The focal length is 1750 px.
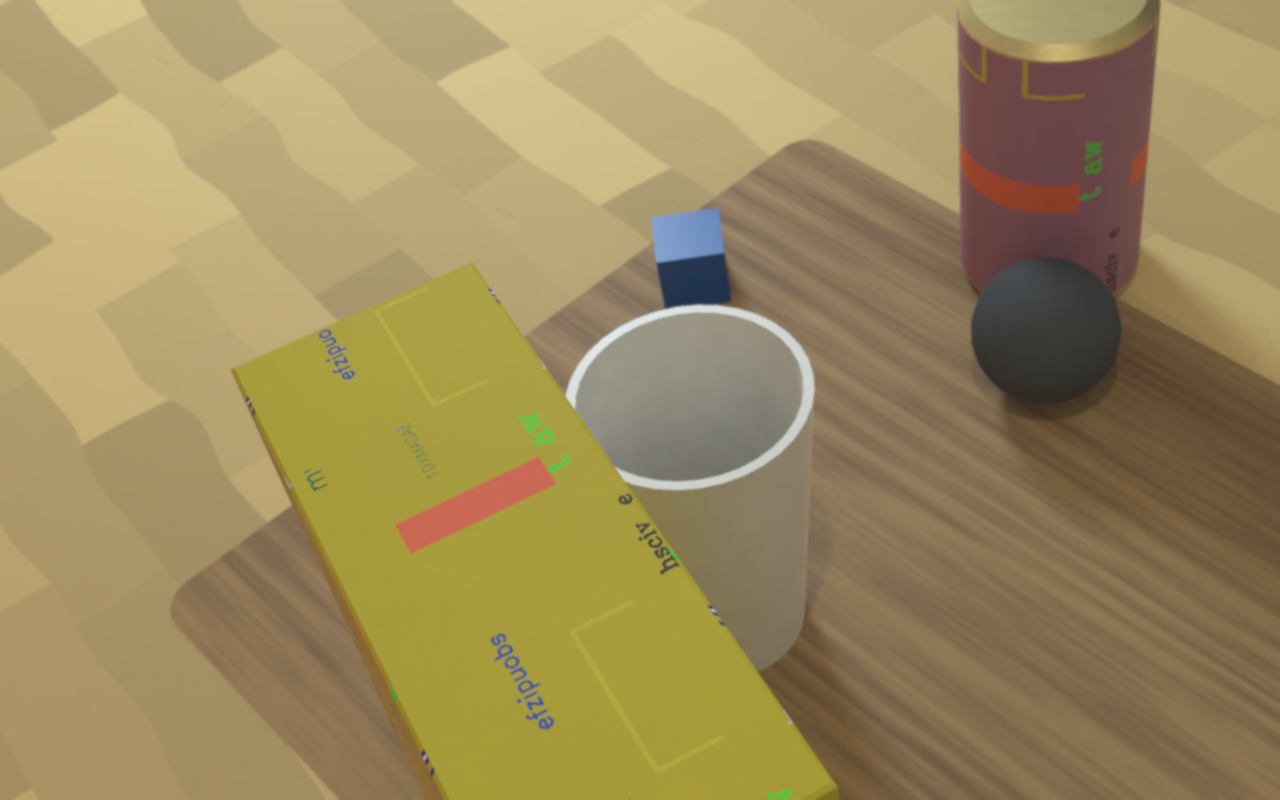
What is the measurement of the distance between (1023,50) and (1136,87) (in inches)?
1.73

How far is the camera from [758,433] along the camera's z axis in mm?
547

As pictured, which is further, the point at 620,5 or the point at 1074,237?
the point at 620,5

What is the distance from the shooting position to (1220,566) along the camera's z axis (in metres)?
0.56

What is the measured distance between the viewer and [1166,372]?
62.2 cm

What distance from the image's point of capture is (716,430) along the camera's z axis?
55.3 cm

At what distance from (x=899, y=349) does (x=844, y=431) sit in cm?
4.5

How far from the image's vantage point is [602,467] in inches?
13.27

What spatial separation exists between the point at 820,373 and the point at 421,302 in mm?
292

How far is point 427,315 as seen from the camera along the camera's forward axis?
0.37 meters

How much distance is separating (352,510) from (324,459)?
16 millimetres

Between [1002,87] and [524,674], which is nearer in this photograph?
[524,674]

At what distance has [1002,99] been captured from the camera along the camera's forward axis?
1.910ft

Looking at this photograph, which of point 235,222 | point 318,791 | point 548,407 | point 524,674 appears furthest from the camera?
point 235,222

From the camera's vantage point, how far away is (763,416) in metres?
0.54

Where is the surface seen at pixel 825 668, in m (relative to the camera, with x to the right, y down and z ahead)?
(0.059, 0.086, 0.558)

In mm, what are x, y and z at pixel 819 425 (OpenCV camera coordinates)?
(65, 9, 629)

